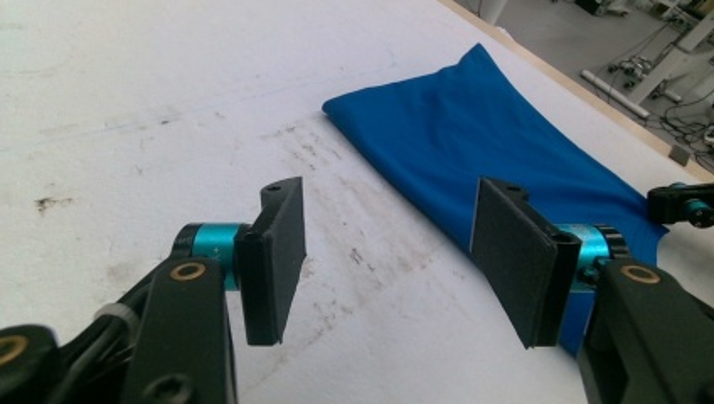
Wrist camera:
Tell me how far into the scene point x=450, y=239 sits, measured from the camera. approx. 0.22 m
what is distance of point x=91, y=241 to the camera approx. 0.16 m
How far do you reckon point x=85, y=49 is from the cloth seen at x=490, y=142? approx. 0.30 m
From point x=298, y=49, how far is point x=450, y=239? approx. 0.21 m
